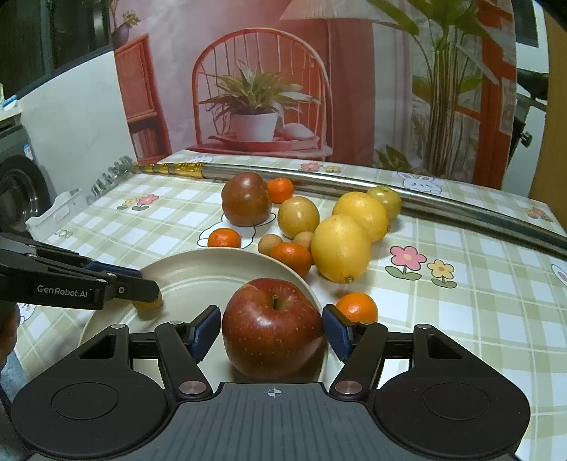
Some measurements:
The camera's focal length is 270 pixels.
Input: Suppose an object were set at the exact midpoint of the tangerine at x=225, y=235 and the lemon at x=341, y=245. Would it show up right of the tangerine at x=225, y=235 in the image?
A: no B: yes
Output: B
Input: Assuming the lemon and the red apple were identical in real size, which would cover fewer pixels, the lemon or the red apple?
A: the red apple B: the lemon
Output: B
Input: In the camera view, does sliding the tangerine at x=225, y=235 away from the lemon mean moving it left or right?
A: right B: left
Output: B
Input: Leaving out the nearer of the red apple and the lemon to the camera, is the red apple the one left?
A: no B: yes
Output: A
